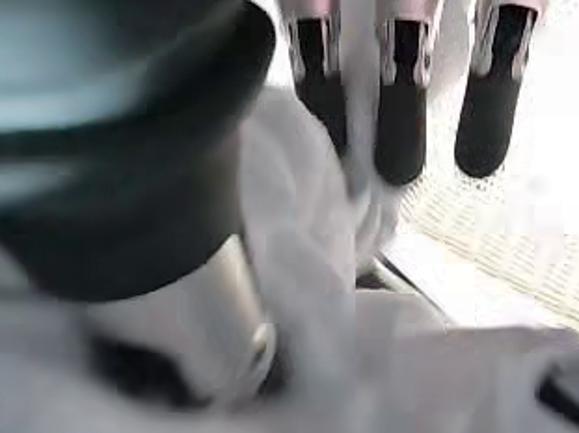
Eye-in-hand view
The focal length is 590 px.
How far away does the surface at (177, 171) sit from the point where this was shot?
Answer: 0.071 meters.
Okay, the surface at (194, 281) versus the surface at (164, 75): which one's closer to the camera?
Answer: The surface at (164, 75).
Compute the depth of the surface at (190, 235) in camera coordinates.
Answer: 0.080 meters.
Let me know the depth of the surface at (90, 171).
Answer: 0.067 meters.
